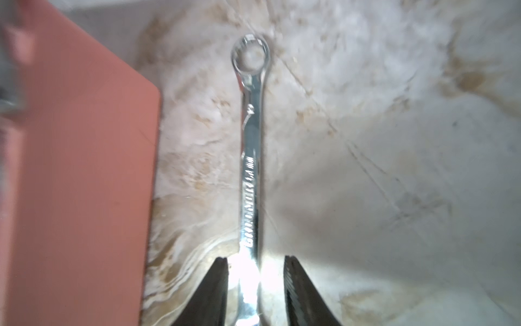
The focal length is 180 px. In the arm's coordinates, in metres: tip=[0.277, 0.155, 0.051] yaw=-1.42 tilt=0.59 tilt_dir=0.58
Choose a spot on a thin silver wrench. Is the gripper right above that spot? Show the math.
Thin silver wrench: pixel (250, 79)
Where the gripper would land: (271, 241)
Offset right in the picture ≈ -0.016 m
Offset up in the picture ≈ 0.110 m
Picture right, in the arm's axes = (cos(yaw), sin(yaw)) = (cos(-1.42), sin(-1.42)) = (0.150, -0.989)
Picture up, in the arm's axes = (-sin(yaw), cos(yaw)) = (0.989, 0.150)
Move = offset right × picture right + offset up × picture up = -0.016 × (0.150, -0.989) + 0.110 × (0.989, 0.150) = (0.106, 0.032) m
New position = tip + move = (0.277, 0.155) + (0.106, 0.032) = (0.383, 0.187) m
Length of the move = √(0.106² + 0.032²) = 0.111 m
Lined up (within 0.02 m)? 0.111 ≥ 0.02, so no
